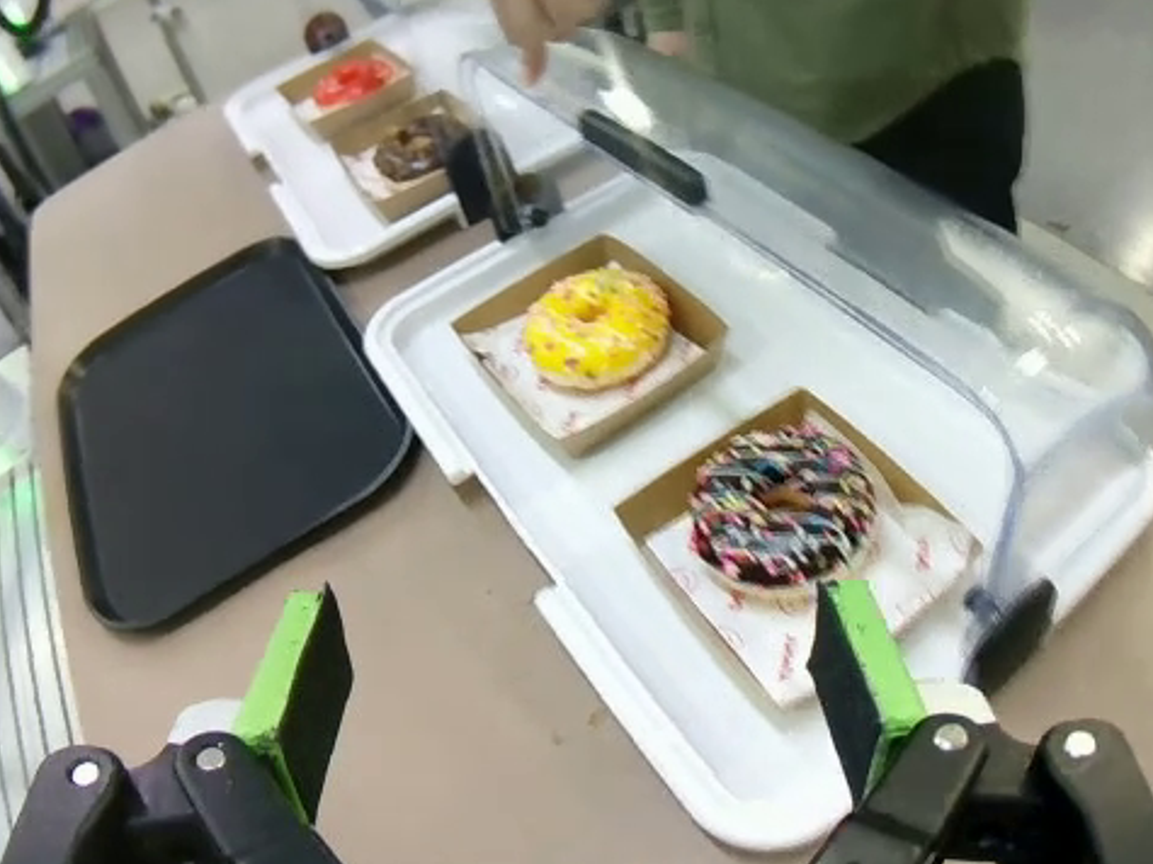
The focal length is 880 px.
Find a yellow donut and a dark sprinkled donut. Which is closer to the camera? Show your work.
Yellow donut: pixel (598, 331), depth ≈ 54.6 cm
Dark sprinkled donut: pixel (782, 503), depth ≈ 43.0 cm
Compare the depths: 43.0 < 54.6
Closer: dark sprinkled donut
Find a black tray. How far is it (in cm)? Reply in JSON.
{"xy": [231, 423], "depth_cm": 60.1}
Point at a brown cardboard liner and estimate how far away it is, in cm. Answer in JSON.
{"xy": [297, 91], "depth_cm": 96.0}
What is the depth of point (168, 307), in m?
0.721
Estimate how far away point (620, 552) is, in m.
0.471
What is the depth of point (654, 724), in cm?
37.7
